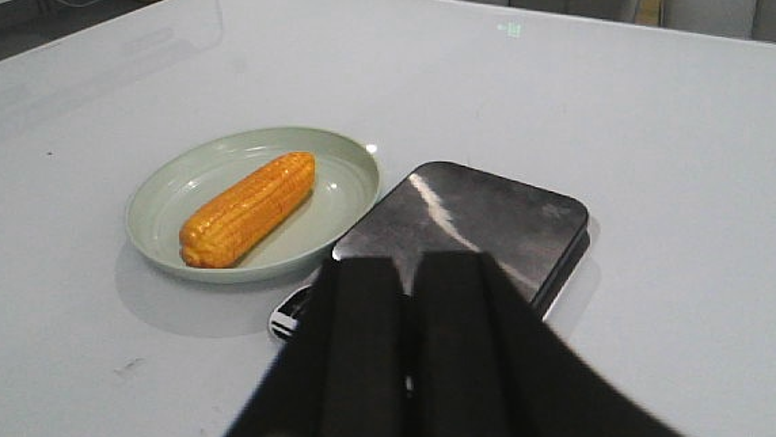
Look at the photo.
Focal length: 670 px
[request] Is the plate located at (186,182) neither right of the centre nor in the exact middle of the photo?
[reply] yes
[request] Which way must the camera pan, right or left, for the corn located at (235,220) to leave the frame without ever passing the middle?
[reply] right
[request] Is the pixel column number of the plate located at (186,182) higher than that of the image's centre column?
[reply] no
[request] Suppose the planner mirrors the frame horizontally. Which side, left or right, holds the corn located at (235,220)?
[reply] right
